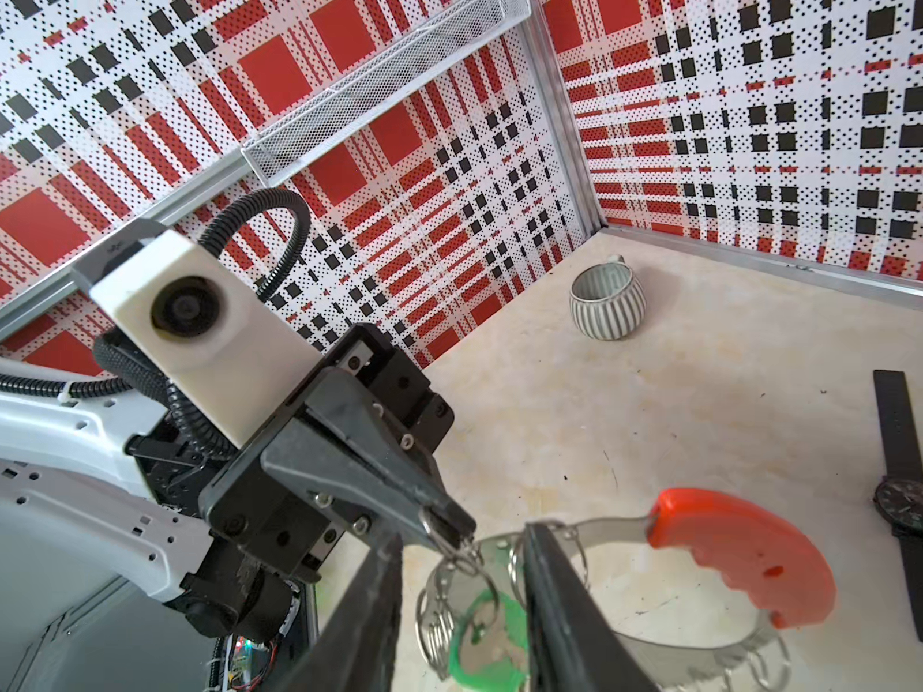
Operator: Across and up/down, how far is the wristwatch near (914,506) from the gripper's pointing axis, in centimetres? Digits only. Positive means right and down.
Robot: (34.0, 14.5)
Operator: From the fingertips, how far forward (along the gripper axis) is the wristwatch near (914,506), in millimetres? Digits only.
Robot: 147
